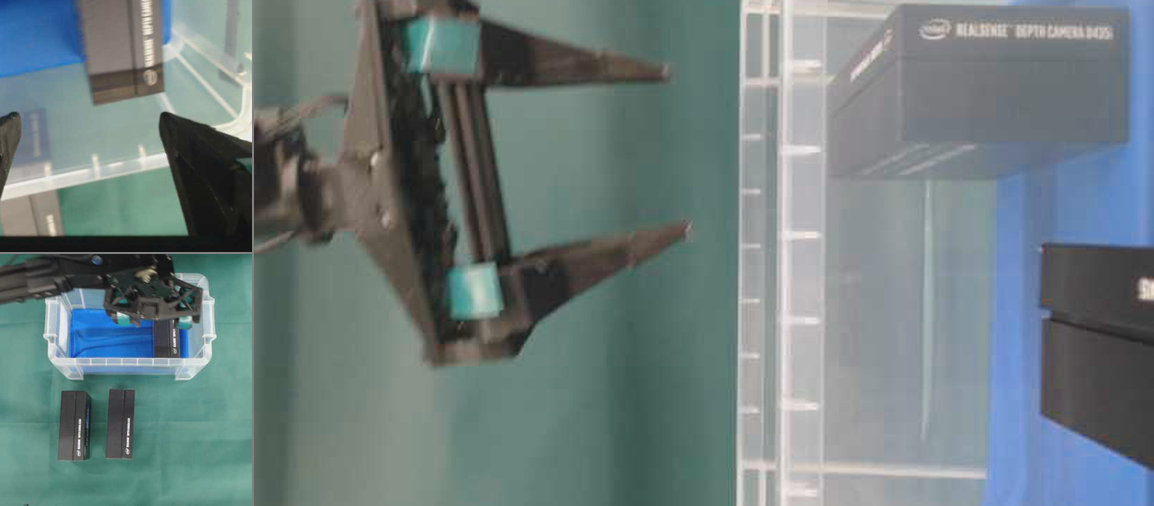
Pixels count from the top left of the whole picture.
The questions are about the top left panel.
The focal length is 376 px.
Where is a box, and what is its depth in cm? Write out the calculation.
Location: (120, 28)
Edges: (83, 36), (162, 35)
Apparent size = √((162 - 83)² + (36 - 35)²) = 79 px
Real size ≈ 5.3 cm
Depth = focal length · real size / apparent size = 376 · 5.3 / 79 = 25.2 cm
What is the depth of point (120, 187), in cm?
46.2
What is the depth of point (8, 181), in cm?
23.3
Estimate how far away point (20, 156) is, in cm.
25.3
